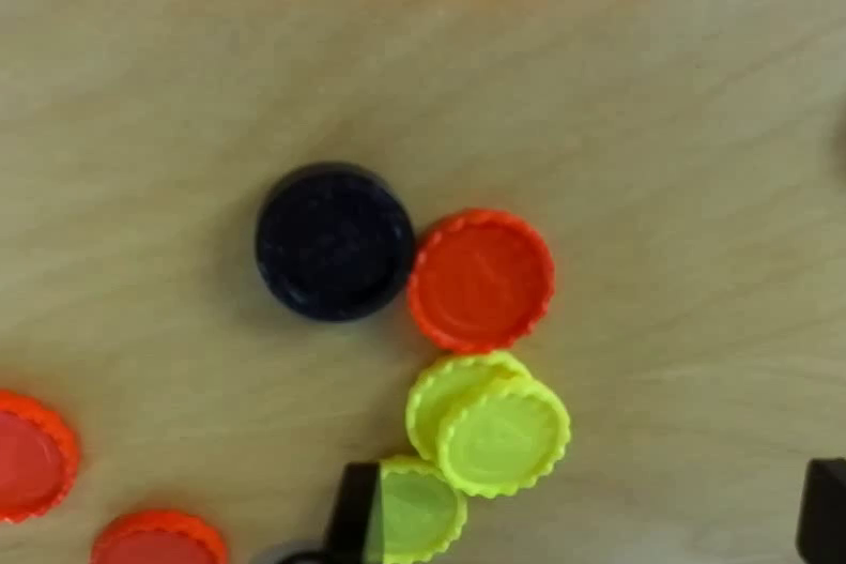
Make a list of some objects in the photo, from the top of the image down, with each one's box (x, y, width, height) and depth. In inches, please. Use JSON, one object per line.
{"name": "black bottle cap", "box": [256, 163, 159, 158], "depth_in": 6.2}
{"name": "red bottle cap", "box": [407, 210, 148, 143], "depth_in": 6.7}
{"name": "yellow bottle cap", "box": [405, 351, 124, 109], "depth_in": 7.2}
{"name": "yellow bottle cap", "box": [436, 377, 135, 121], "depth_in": 7.3}

